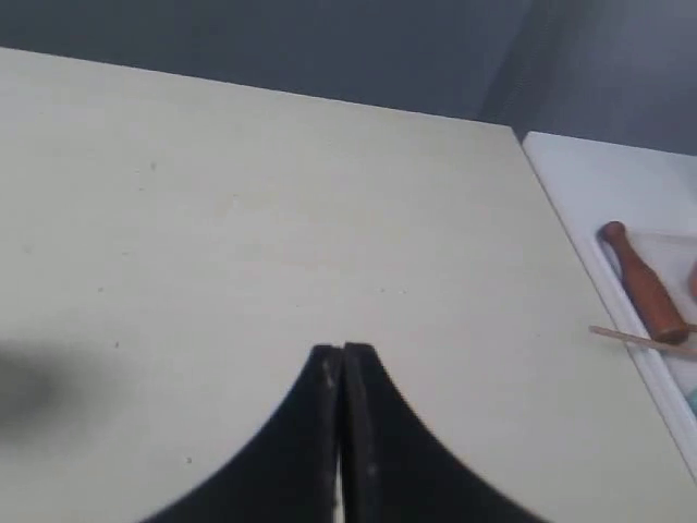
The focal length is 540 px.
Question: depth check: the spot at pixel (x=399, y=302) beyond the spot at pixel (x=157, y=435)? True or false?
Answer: True

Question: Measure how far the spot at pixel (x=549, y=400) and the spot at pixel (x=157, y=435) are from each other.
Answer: As the crow flies, the spot at pixel (x=549, y=400) to the spot at pixel (x=157, y=435) is 0.299m.

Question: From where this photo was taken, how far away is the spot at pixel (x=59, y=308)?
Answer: In this image, the depth of the spot at pixel (x=59, y=308) is roughly 0.398m.

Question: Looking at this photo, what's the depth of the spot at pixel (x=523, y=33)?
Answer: The spot at pixel (x=523, y=33) is at a depth of 0.949m.

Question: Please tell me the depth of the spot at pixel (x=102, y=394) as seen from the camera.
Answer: The spot at pixel (x=102, y=394) appears at a camera distance of 0.360m.

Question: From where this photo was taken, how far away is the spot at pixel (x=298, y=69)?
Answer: From the look of it, the spot at pixel (x=298, y=69) is 0.931m from the camera.

